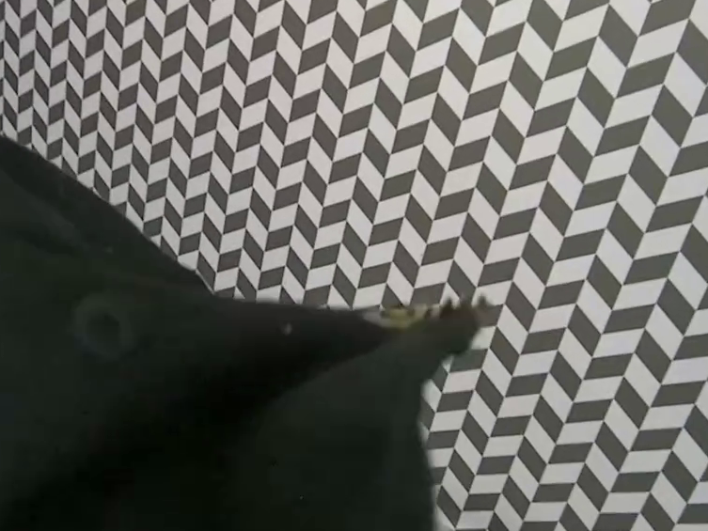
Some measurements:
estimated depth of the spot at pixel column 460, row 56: 49 centimetres
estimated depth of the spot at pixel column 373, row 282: 56 centimetres
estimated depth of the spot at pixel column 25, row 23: 61 centimetres
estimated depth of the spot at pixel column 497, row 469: 58 centimetres
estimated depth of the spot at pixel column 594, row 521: 56 centimetres
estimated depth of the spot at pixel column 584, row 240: 50 centimetres
